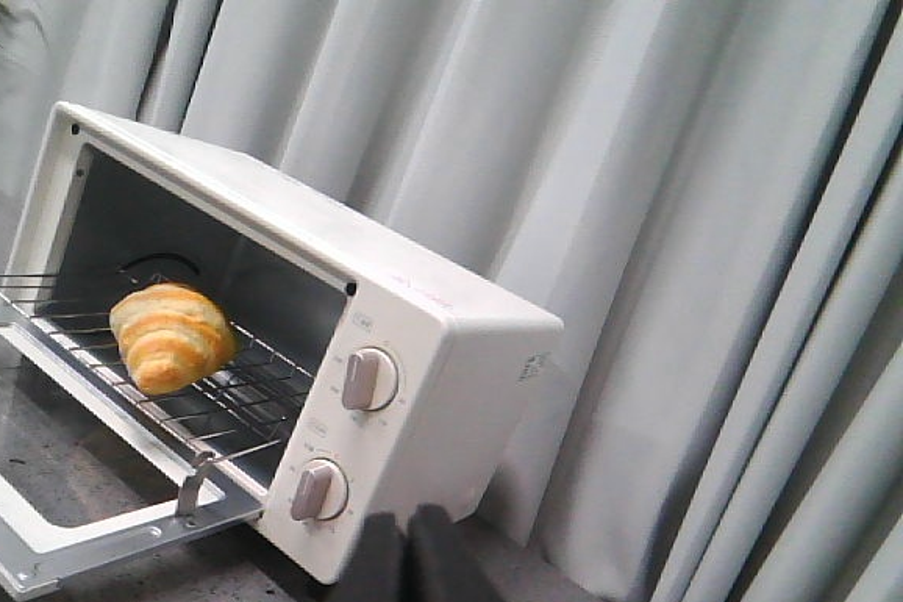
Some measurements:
Operator: what depth is the bread at (175, 336) at
(a) 487 mm
(b) 1028 mm
Robot: (a) 487 mm
Operator: For the bread at (175, 336), is its width over 34 mm?
(a) No
(b) Yes
Robot: (b) Yes
